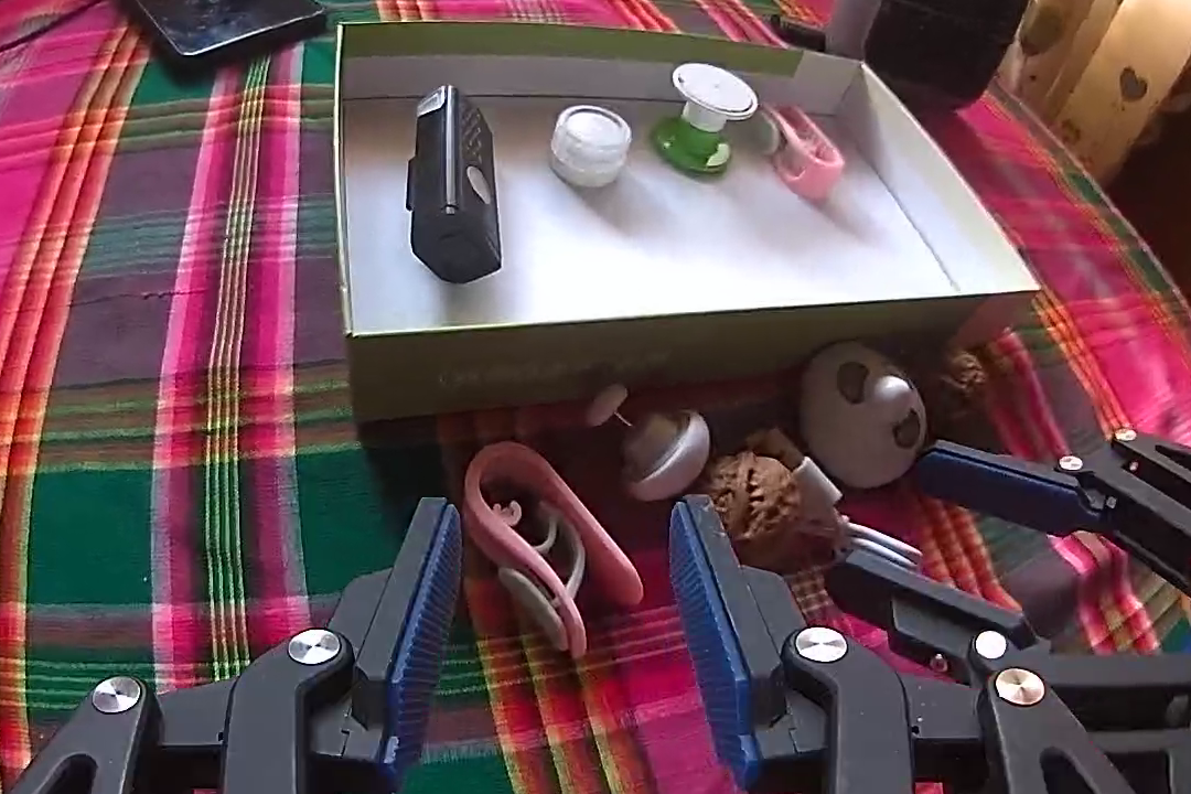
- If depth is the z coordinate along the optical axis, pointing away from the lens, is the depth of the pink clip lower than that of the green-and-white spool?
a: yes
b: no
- a
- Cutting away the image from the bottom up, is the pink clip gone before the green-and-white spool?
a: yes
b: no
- a
